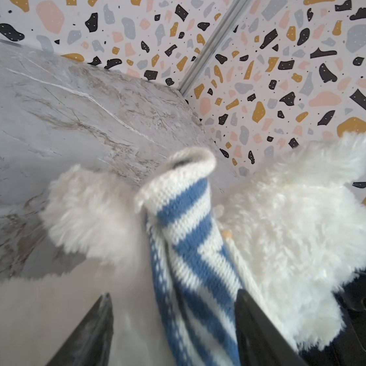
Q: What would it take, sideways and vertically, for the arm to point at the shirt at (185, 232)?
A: 0.7 cm to the right, 2.4 cm up.
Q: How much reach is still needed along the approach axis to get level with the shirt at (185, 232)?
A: ~1.7 cm.
